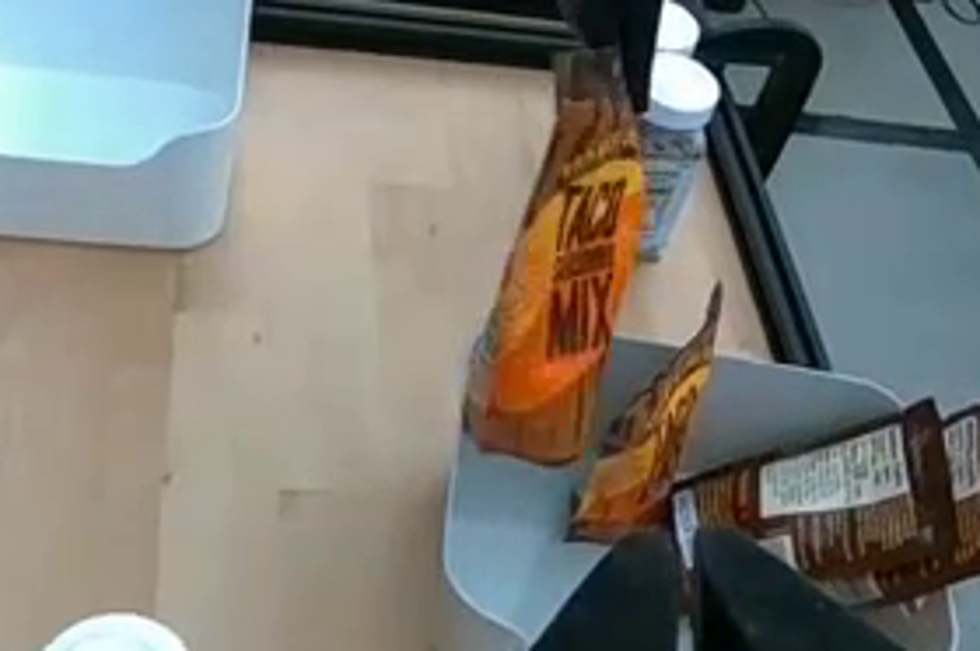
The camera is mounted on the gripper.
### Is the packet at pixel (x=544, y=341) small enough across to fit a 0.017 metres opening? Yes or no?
No

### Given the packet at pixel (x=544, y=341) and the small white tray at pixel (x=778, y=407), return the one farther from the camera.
The small white tray.

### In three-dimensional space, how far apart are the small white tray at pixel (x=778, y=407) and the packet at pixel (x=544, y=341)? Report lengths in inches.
The distance is about 7.8 inches.

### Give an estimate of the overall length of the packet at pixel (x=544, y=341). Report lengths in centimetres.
It's about 11.8 centimetres long.

